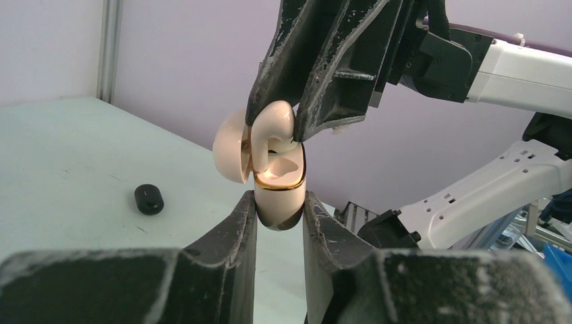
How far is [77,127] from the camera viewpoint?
60.8cm

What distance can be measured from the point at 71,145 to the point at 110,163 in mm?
86

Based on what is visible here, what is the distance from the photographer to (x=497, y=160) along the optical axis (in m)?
0.363

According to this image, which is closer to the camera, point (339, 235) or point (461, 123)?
point (339, 235)

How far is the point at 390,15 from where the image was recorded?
0.475 ft

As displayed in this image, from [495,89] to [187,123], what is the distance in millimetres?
685

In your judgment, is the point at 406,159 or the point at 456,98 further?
the point at 406,159

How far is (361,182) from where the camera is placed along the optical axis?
2.305ft

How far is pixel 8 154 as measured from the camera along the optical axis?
0.471 m

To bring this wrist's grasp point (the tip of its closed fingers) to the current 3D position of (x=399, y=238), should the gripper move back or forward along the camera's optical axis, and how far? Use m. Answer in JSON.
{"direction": "forward", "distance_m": 0.213}

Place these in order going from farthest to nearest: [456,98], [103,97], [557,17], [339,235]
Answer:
[103,97], [557,17], [456,98], [339,235]

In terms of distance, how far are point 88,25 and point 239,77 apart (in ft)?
1.241

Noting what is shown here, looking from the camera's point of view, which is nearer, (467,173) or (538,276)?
(538,276)

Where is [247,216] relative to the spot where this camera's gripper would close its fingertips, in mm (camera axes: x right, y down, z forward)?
(-13, 2, -42)

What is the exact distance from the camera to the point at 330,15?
4.93 inches

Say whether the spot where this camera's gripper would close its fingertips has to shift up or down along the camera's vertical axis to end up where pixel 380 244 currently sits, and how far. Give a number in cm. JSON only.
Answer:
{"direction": "down", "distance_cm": 8.6}

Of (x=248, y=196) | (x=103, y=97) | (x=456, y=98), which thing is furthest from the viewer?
(x=103, y=97)

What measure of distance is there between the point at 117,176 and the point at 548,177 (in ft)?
2.060

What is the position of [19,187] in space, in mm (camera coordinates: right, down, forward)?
(-390, 37, 418)

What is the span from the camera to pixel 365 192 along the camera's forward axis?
70.8 cm

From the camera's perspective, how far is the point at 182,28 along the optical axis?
692 millimetres

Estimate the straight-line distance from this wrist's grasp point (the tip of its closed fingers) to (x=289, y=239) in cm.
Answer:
39.2

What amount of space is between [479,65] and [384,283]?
0.276 meters

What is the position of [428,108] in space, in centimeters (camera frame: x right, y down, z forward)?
(29.7, -11.4, 60.9)

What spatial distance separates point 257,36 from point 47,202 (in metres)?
0.501

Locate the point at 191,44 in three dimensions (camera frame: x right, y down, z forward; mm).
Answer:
(-235, -287, 699)

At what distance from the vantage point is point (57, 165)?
0.485m
